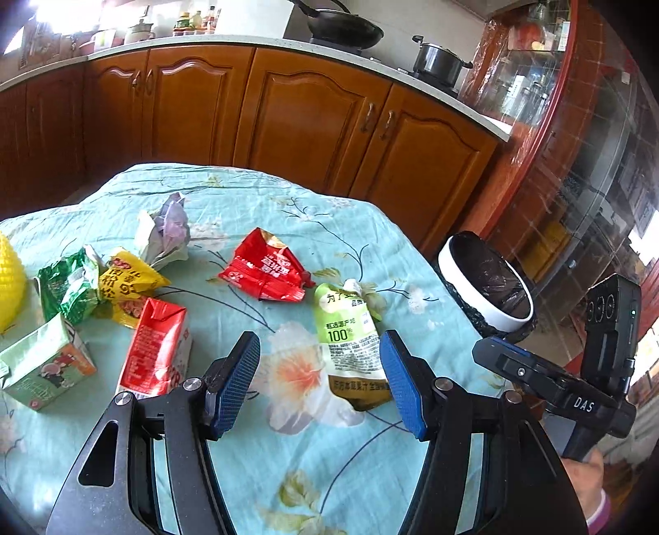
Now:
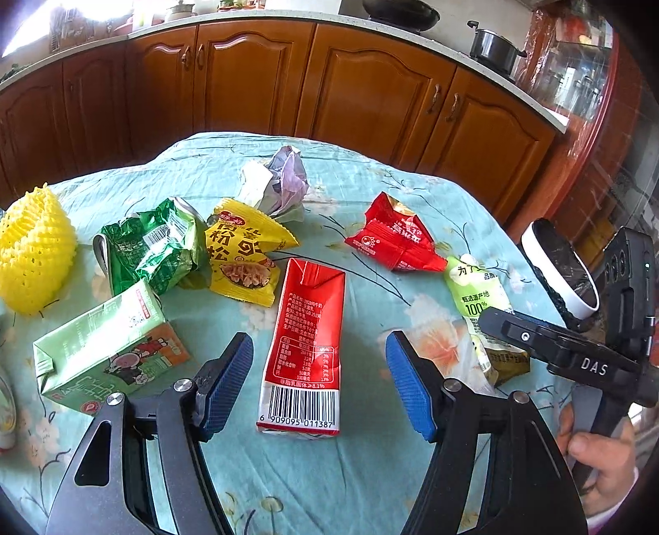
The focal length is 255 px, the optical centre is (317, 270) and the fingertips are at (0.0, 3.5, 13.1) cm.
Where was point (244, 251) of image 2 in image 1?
[124, 292]
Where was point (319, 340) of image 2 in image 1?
[159, 360]
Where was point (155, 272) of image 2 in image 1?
[72, 306]
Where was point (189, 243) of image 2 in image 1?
[95, 283]
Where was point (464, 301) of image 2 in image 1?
[328, 327]
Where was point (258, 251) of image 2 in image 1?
[133, 291]
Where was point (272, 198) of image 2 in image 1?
[158, 243]
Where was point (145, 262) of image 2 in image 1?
[67, 298]
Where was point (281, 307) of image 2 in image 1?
[136, 335]
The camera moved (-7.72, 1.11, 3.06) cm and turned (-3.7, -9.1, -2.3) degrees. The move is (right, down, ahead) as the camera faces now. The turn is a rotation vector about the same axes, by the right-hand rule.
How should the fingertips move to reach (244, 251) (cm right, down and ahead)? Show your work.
In image 1: (124, 292)
Lens distortion: too large to triangulate
Estimated depth ≈ 13.9 cm
Right of the camera = (x − centre x) × depth / focal length = (244 − 317) × 13.9 / 255 = -4.0 cm
Down from the camera = (y − centre y) × depth / focal length = (251 − 270) × 13.9 / 255 = -1.0 cm
Offset = (right, down, depth) − fingertips = (-4.0, -1.0, 13.9) − (0.0, 3.5, 13.1) = (-4.0, -4.5, 0.8) cm
Between the fingers? no
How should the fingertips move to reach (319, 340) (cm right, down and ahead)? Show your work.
In image 1: (159, 360)
Lens distortion: too large to triangulate
Estimated depth ≈ 11.0 cm
Right of the camera = (x − centre x) × depth / focal length = (319 − 317) × 11.0 / 255 = 0.1 cm
Down from the camera = (y − centre y) × depth / focal length = (340 − 270) × 11.0 / 255 = 3.0 cm
Offset = (right, down, depth) − fingertips = (0.1, 3.0, 11.0) − (0.0, 3.5, 13.1) = (0.1, -0.5, -2.1) cm
Between the fingers? yes
